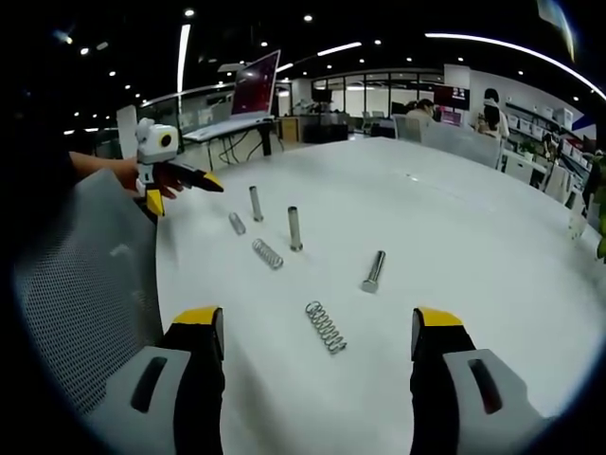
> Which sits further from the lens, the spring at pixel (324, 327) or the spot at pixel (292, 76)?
spot at pixel (292, 76)
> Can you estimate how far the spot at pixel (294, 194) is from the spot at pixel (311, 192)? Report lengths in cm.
3.8
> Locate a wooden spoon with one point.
not in view
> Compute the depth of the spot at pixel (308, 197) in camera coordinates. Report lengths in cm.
39.6
